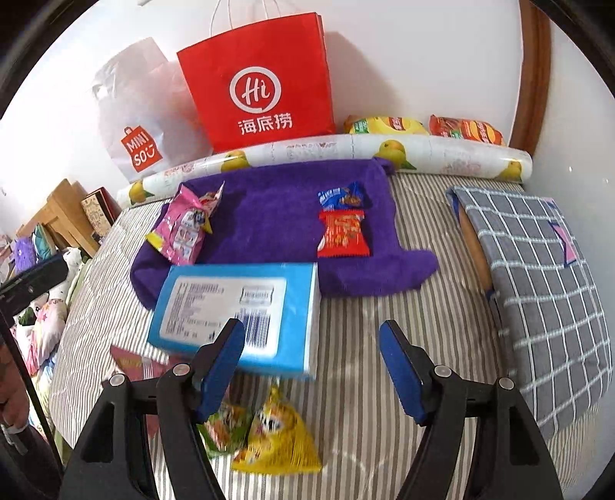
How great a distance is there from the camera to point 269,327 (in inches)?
6.52

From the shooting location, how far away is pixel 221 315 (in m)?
0.175

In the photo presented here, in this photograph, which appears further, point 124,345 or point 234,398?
point 124,345

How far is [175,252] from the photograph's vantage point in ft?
0.888

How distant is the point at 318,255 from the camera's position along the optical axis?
25.2 cm

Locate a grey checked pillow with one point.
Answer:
(538, 277)

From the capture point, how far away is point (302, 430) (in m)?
0.132

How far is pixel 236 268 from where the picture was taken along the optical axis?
0.201 metres

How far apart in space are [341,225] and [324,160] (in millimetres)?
134

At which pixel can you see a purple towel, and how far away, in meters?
(285, 200), 0.339 meters

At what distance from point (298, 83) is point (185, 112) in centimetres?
22.2

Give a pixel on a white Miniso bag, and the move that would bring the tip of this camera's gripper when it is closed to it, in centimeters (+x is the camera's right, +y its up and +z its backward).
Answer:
(146, 115), offset (-29.0, 29.0, -14.8)

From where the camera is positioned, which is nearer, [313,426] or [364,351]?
[313,426]

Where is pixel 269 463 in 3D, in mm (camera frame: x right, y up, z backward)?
(-29, -138, -116)

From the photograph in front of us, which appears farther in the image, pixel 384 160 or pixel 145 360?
pixel 384 160

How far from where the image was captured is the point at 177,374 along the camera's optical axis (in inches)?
2.54

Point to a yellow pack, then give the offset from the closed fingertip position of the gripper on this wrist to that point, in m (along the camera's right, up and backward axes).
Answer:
(281, 439), offset (-0.022, -0.082, 0.005)

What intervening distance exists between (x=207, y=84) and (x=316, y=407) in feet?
1.489

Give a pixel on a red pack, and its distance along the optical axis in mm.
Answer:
(342,235), 255 mm

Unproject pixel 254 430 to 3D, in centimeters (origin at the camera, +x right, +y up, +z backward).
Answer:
(-4.2, -12.2, -13.5)

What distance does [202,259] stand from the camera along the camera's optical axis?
288 millimetres

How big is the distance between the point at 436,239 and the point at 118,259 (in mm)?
522

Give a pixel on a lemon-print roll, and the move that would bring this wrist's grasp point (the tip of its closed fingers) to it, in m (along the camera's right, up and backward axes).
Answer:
(442,152), offset (0.202, 0.207, -0.172)
